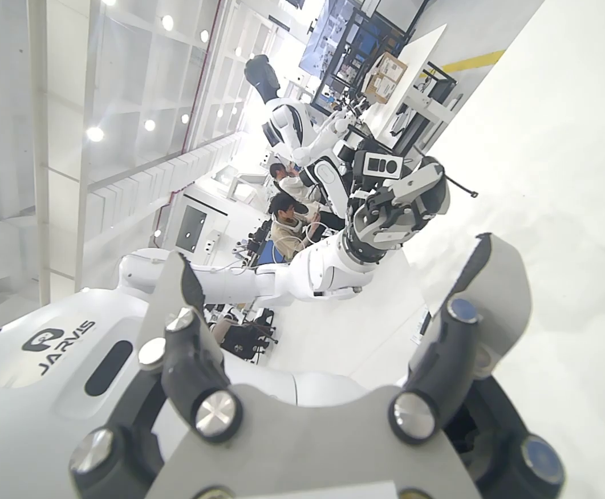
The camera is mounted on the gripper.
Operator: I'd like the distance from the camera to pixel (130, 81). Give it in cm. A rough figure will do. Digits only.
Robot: 339
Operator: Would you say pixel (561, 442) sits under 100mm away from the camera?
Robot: No.
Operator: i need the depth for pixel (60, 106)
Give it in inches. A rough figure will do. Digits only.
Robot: 108
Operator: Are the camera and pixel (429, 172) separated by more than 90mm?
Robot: Yes.
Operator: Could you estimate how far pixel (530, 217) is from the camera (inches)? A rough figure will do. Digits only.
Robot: 10
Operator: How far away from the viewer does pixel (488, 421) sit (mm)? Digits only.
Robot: 70
